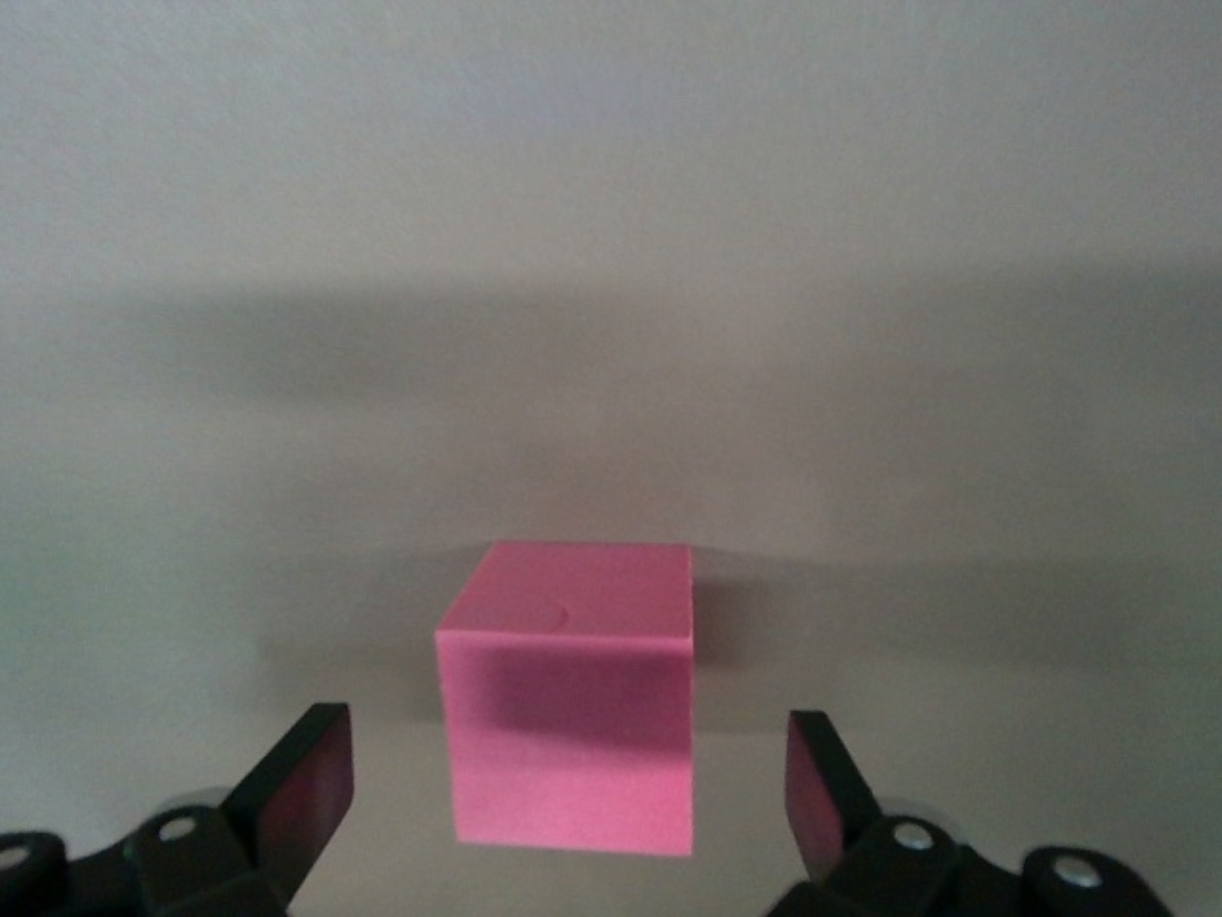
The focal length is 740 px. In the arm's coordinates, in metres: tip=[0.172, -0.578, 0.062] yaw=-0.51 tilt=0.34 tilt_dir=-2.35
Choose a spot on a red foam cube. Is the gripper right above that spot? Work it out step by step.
Red foam cube: at (566, 719)
Where the gripper would land: (573, 733)
Gap right in the picture ≈ -0.002 m
Gap up in the picture ≈ 0.005 m
Picture right, in the arm's axes = (cos(yaw), sin(yaw)) = (cos(-0.51), sin(-0.51)) = (0.873, -0.488)
Picture up, in the arm's axes = (-sin(yaw), cos(yaw)) = (0.488, 0.873)
Move = gap right × picture right + gap up × picture up = -0.002 × (0.873, -0.488) + 0.005 × (0.488, 0.873) = (0.001, 0.005) m
New position = tip + move = (0.172, -0.578) + (0.001, 0.005) = (0.173, -0.573) m
Length of the move = √(0.001² + 0.005²) = 0.005 m
Lined up (within 0.02 m)? 0.005 < 0.02, so yes
